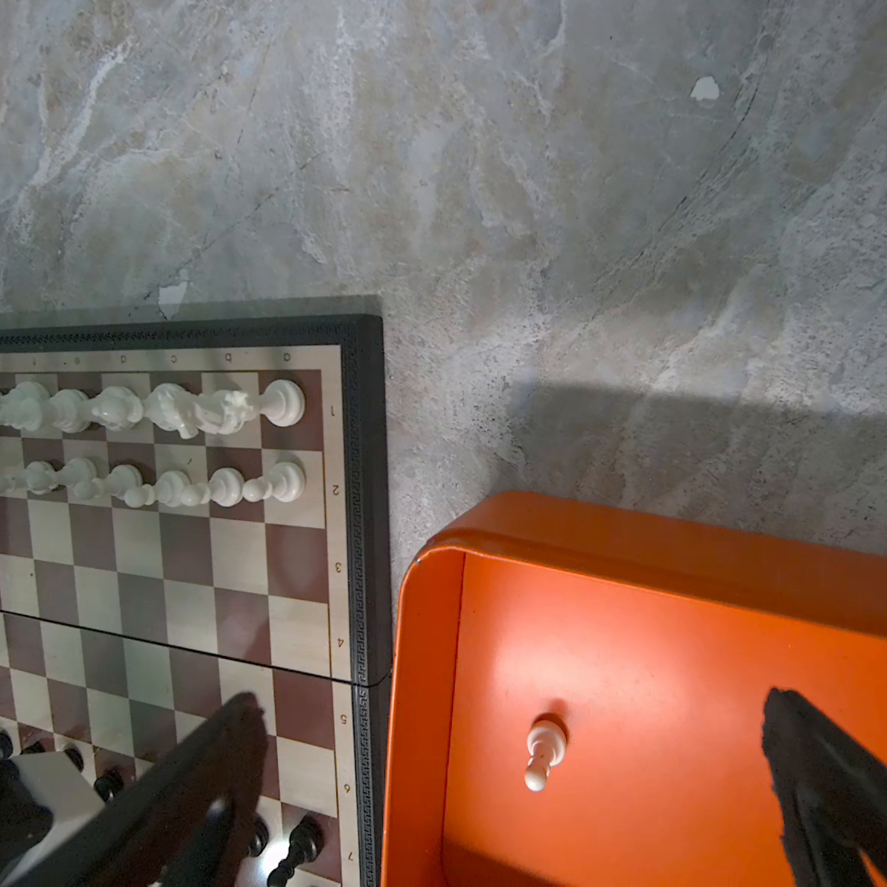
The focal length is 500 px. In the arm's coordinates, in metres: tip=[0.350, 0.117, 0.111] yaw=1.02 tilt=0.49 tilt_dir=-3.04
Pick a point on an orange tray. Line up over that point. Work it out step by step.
Orange tray: at (704, 534)
Going straight down, the gripper lands at: (587, 550)
Gap right in the image ≈ 0.040 m
Gap up in the image ≈ 0.013 m
Image right, in the arm's axes = (cos(yaw), sin(yaw)) = (cos(1.02), sin(1.02)) = (0.523, 0.852)
Image up, in the arm's axes = (-sin(yaw), cos(yaw)) = (-0.852, 0.523)
Move = gap right · image right + gap up · image up = 0.040 · (0.523, 0.852) + 0.013 · (-0.852, 0.523) = (0.010, 0.041) m
Goal = tip + move = (0.350, 0.117) + (0.010, 0.041) = (0.360, 0.158) m
Distance to move = √(0.010² + 0.041²) = 0.042 m
Already lined up (within 0.02 m)? 0.042 ≥ 0.02, so no
